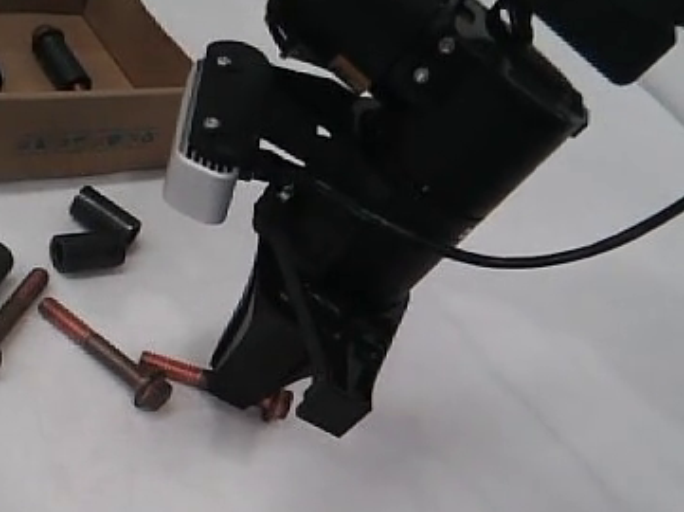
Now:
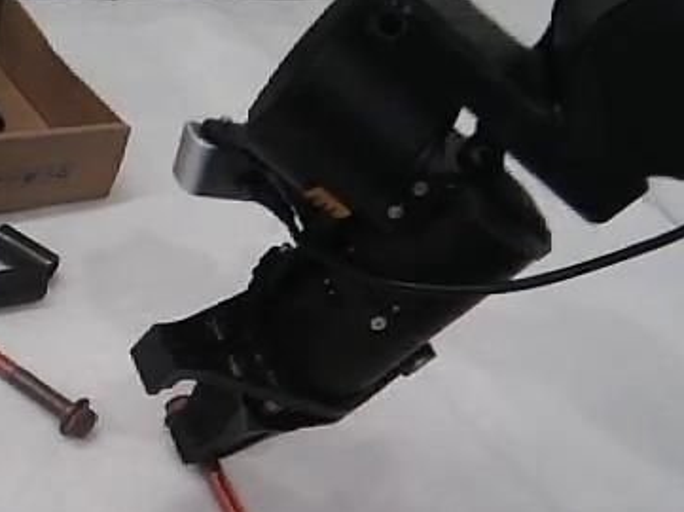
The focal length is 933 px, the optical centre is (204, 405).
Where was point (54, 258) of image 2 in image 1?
[135, 224]
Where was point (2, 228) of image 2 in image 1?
[84, 190]
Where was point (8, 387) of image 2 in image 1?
[83, 354]
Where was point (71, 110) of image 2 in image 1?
[159, 73]
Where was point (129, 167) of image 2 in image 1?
hidden
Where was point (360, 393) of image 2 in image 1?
moved
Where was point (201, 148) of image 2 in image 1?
moved
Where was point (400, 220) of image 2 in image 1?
moved
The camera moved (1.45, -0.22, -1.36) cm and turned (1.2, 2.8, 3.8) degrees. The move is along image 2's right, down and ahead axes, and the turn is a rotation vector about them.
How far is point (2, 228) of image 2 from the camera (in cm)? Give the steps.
In image 1: (84, 190)
Lens distortion: small
Without the rotation = (84, 190) rotated by (-1.2, -2.8, -3.8) degrees = (25, 219)
Parallax in x = 25 - 2 = 23 px
Pixels from centre = 25 - 204 = -179 px
Depth = (focal length * move right - pixels from centre * move ahead) / parallax = (933 * 1.45 - (-179) * (-1.36)) / 23 = (1352.85 - 243.44) / 23 = 1109.41 / 23 = 48.2 cm
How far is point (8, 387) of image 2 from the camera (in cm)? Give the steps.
In image 1: (83, 354)
Lens distortion: small
Without the rotation = (83, 354) rotated by (-1.2, -2.8, -3.8) degrees = (34, 383)
Parallax in x = 34 - 8 = 26 px
Pixels from centre = 34 - 204 = -170 px
Depth = (focal length * move right - pixels from centre * move ahead) / parallax = (933 * 1.45 - (-170) * (-1.36)) / 26 = (1352.85 - 231.2) / 26 = 1121.65 / 26 = 43.1 cm
